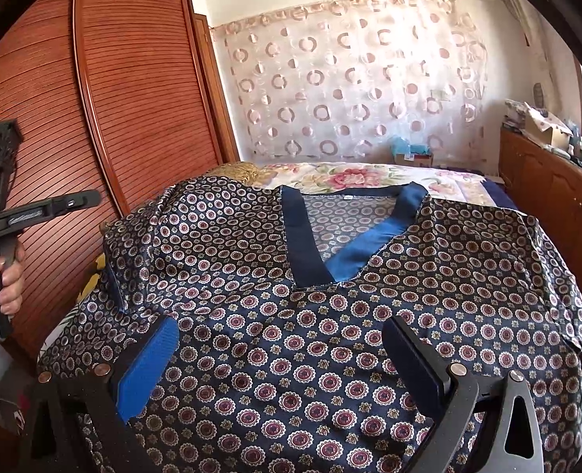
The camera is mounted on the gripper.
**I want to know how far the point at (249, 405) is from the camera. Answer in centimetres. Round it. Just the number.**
15

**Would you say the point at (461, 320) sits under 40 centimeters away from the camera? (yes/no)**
yes

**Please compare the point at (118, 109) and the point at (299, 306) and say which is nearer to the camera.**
point at (299, 306)

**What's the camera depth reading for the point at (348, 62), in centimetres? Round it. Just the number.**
152

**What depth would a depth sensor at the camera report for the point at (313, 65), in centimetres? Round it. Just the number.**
162

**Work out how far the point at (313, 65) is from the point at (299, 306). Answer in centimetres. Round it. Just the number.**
203

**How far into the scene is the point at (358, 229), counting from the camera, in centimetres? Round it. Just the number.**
33

